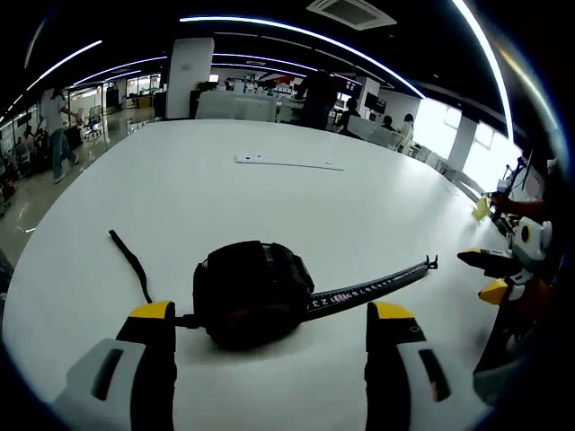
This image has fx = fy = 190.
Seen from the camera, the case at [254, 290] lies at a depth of 3.8 in.
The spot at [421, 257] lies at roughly 10.4 in from the camera.
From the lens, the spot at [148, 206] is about 9.5 in away.
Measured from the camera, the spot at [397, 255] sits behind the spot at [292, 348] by 4.8 in.
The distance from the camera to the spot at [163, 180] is 11.9 in.
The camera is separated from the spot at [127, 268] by 6.1 in.
